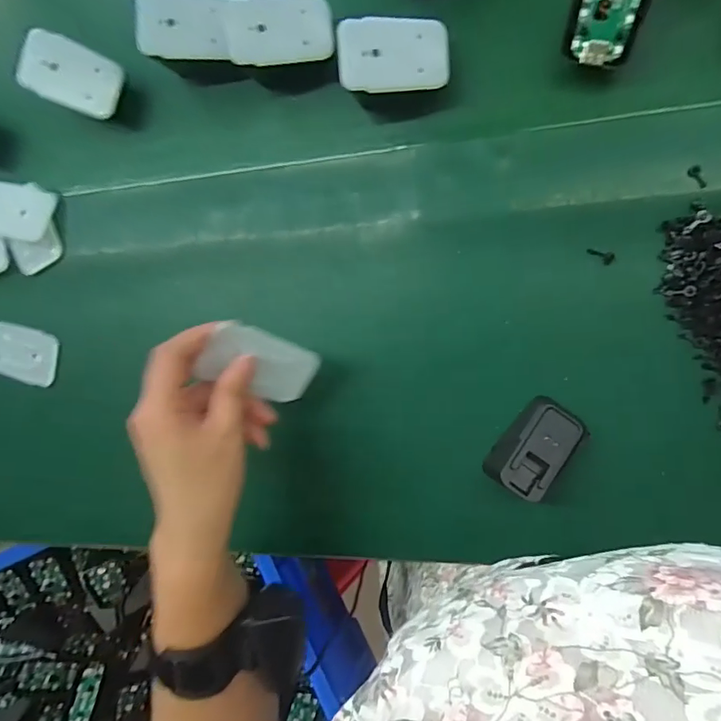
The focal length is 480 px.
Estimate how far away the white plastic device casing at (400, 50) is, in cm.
30.5
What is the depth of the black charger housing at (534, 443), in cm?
32.1
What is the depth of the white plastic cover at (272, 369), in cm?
30.9
